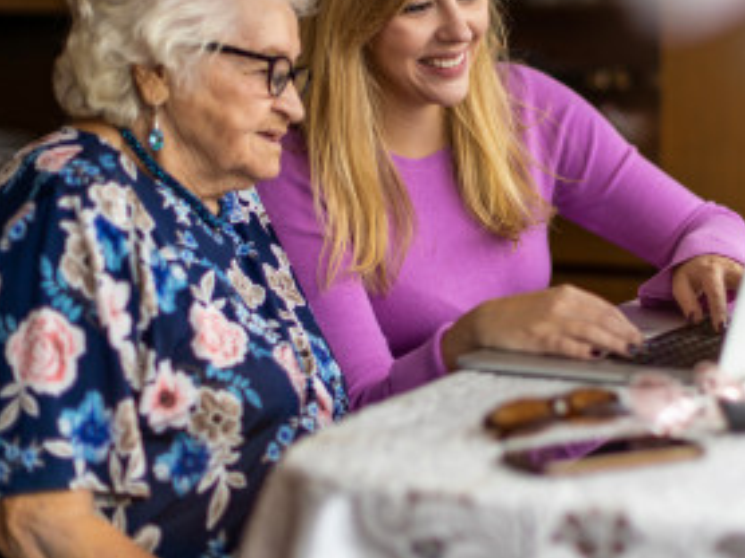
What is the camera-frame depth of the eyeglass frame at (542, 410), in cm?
142.1
